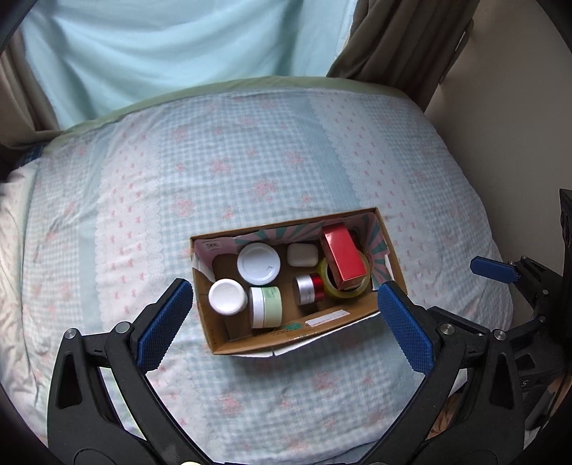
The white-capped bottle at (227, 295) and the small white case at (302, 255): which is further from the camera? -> the small white case
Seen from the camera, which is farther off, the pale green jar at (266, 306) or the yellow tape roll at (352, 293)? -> the yellow tape roll
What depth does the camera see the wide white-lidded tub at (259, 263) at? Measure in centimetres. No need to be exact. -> 34 cm
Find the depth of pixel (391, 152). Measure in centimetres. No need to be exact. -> 54 cm
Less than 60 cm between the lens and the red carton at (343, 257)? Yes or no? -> yes
